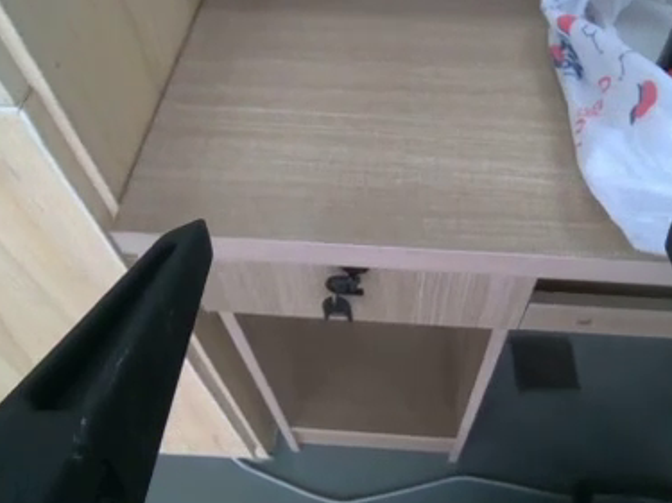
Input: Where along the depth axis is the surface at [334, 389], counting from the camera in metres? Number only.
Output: 0.938
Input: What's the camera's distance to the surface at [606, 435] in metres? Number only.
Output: 0.978
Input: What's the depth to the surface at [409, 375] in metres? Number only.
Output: 0.948
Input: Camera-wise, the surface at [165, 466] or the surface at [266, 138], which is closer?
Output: surface at [266, 138]
